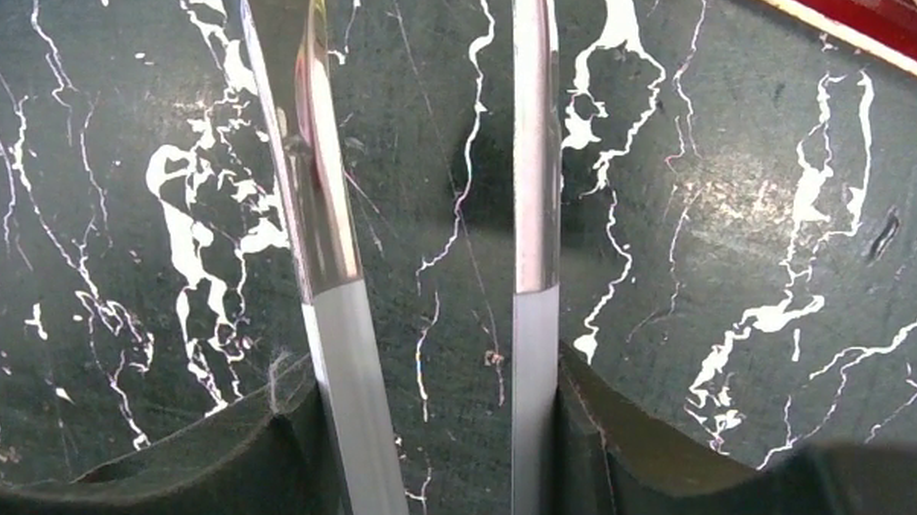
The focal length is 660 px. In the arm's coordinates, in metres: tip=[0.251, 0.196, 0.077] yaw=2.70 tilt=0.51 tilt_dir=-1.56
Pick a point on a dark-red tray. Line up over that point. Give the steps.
Dark-red tray: pixel (897, 46)
Spot straight below the gripper: (443, 351)
Offset right in the picture ≈ 0.094 m
Offset up in the picture ≈ 0.064 m
Picture right, in the arm's axes = (cos(yaw), sin(yaw)) = (cos(2.70), sin(2.70)) = (-0.904, 0.427)
Picture up, in the arm's axes = (-sin(yaw), cos(yaw)) = (-0.427, -0.904)
Move = offset right * picture right + offset up * picture up = 0.094 * (-0.904, 0.427) + 0.064 * (-0.427, -0.904) = (-0.112, -0.018) m
Goal = tip + move = (0.251, 0.196) + (-0.112, -0.018) = (0.139, 0.178) m
Distance to move = sqrt((-0.112)^2 + (-0.018)^2) = 0.113 m
Lined up before the move (within 0.02 m)? 0.113 >= 0.02, so no
